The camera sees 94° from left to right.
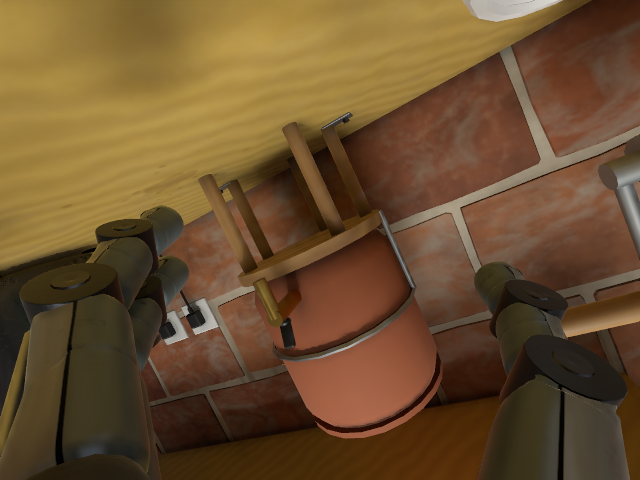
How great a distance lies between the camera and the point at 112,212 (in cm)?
36.8

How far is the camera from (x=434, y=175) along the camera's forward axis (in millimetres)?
544

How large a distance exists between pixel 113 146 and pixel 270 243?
1.515 ft

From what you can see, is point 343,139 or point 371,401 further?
point 343,139

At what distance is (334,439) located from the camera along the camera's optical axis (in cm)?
67.2

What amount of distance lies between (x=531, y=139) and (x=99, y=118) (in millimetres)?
577

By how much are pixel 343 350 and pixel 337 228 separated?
0.144 m

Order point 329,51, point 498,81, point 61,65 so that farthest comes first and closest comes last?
point 498,81 → point 329,51 → point 61,65

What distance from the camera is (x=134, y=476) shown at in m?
0.038

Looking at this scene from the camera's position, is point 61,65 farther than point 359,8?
No

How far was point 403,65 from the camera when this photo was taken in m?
0.332

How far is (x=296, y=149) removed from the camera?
0.349 m

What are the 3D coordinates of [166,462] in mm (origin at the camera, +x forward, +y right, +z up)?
(881, -450, -653)

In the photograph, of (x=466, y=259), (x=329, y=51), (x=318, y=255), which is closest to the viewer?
(x=329, y=51)

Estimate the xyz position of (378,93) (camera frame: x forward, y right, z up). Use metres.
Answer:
(0.392, 0.076, 0.191)

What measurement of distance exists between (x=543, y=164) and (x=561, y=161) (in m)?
0.025

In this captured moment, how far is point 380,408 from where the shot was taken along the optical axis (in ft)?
1.188

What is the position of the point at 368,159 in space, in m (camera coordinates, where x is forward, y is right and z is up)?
(0.571, 0.092, 0.153)

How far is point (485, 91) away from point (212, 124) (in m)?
0.457

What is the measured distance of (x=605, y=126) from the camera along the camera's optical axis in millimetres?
460

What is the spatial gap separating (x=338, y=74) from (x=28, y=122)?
22.6cm

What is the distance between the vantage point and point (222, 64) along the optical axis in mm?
184

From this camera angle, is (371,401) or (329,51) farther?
(371,401)
